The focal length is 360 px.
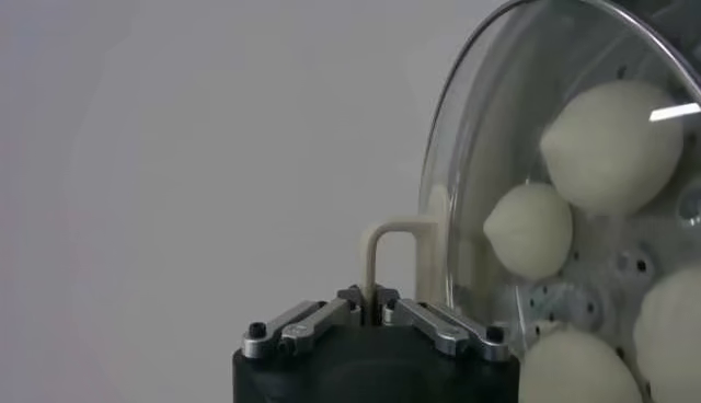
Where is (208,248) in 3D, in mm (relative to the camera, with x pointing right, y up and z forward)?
(-209, -66, 524)

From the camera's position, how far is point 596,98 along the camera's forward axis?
0.203m

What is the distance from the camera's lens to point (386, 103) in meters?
0.517

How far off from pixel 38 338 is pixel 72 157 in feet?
0.877

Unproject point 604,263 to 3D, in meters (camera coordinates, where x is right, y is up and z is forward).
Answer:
(0.169, -0.040, 0.239)

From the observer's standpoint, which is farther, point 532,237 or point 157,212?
point 157,212

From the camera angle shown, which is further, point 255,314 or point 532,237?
point 255,314

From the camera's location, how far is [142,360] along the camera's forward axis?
0.530 metres

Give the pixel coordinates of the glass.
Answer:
(482, 165)

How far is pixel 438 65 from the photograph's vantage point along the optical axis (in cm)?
51.6

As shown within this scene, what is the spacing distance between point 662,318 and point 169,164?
537 mm

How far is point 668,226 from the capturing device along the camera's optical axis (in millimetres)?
197

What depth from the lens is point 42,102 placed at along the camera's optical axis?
0.484 metres

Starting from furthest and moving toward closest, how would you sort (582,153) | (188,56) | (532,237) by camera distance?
(188,56) → (532,237) → (582,153)

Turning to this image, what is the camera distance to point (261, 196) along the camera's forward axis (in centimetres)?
52.2

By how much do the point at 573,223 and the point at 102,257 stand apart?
1.906 feet

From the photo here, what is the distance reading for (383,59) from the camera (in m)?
0.512

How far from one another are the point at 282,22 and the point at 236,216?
281mm

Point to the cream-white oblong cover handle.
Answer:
(369, 257)
